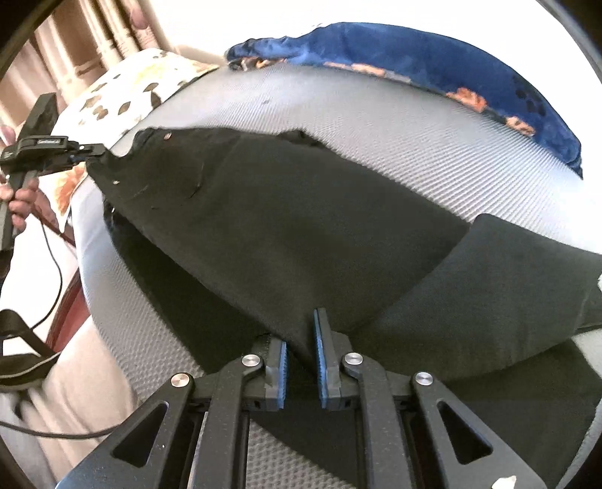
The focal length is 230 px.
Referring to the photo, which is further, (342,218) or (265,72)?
(265,72)

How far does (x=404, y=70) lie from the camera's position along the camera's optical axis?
26.2 centimetres

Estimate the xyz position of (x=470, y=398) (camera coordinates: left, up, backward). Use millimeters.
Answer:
(-104, -87, -91)

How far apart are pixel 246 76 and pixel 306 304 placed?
20.95 inches

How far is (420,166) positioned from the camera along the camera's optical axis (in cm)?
20.0

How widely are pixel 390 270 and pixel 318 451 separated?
0.131 meters

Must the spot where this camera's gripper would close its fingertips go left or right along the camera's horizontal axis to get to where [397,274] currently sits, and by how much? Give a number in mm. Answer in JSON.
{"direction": "right", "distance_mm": 65}

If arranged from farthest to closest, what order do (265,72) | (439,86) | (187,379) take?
1. (265,72)
2. (439,86)
3. (187,379)

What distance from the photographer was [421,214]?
165mm

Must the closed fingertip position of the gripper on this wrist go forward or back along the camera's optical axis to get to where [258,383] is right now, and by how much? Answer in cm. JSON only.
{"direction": "back", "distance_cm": 5.7}

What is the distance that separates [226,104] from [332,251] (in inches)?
14.30

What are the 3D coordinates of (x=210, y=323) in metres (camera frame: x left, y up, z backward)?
(0.067, -0.051, -0.160)

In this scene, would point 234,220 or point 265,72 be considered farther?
point 265,72

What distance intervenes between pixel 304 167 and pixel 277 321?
13.9 centimetres

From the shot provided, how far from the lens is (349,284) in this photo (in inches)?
5.77

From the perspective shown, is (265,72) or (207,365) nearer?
(207,365)

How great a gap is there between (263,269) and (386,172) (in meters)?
0.149

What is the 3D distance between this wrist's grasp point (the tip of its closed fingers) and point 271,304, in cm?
1.9

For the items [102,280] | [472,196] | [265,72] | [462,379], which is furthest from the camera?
[265,72]

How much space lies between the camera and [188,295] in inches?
6.81

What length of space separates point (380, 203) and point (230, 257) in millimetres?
122

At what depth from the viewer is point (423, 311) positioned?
125mm

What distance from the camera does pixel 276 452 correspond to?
0.111 meters

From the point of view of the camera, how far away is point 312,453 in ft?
0.352

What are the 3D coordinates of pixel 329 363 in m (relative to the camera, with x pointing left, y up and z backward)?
(-0.011, -0.039, -0.078)

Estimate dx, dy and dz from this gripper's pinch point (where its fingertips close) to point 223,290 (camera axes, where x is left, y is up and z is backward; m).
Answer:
(0.046, 0.016, -0.002)

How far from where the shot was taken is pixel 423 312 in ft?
0.408
